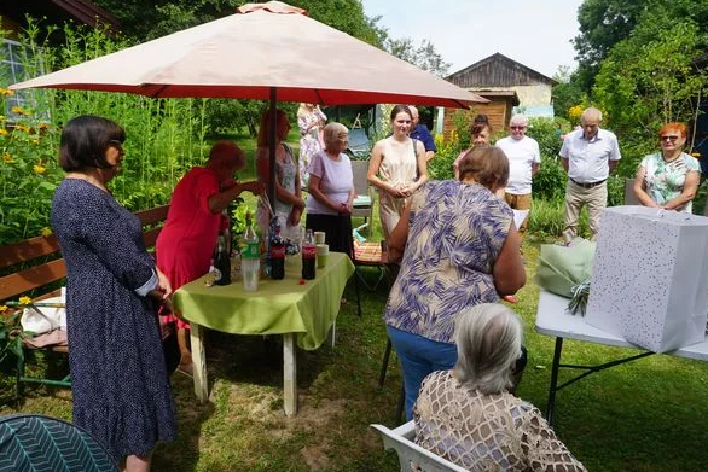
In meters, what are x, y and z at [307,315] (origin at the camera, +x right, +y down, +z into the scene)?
(-0.28, 0.47, 2.82)

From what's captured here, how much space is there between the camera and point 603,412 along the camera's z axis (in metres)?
3.28

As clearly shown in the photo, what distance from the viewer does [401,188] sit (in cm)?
463

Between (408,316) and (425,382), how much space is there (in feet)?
1.40

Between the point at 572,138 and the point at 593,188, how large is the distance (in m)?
0.70

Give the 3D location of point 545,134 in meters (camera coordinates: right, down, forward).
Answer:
(4.84, -2.57, 12.10)

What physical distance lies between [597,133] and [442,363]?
4.91 metres

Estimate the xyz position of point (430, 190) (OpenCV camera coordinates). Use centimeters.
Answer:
(33, -20, 205)

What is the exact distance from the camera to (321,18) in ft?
62.9

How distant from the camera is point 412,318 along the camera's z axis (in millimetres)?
2034

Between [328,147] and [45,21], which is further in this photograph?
[45,21]

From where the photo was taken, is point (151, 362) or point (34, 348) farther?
point (34, 348)

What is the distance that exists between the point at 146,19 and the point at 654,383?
608 inches

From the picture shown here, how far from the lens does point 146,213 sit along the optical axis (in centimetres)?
411

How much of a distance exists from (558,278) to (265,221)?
2032mm

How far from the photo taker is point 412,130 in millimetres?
5409

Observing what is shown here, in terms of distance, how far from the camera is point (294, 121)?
2499cm

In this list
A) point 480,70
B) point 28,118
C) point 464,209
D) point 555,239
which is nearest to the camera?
point 464,209

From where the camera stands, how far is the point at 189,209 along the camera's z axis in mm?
3046

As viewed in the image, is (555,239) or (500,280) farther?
(555,239)

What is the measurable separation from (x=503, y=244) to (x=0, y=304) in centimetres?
297

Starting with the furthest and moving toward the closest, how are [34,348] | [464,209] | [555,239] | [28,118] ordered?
[555,239]
[28,118]
[34,348]
[464,209]

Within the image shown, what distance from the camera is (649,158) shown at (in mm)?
4946
